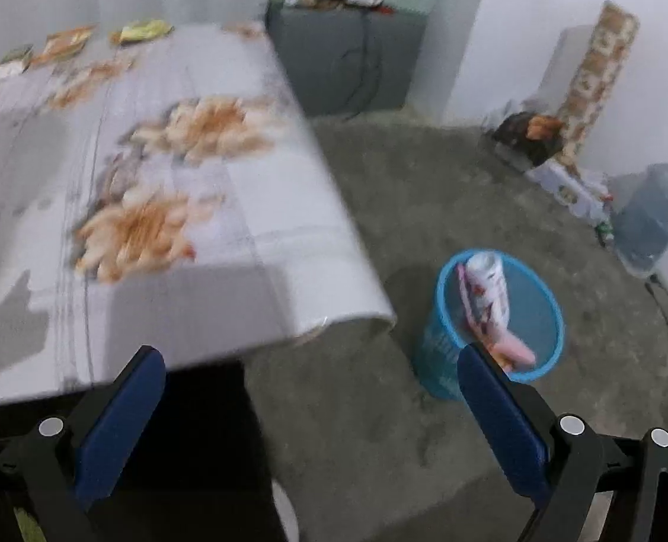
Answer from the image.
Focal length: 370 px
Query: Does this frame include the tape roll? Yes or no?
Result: No
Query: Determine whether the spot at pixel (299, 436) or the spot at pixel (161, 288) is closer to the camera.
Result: It's the spot at pixel (161, 288).
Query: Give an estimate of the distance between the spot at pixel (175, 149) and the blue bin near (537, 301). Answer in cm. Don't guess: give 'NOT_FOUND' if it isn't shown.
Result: approx 61.9 centimetres
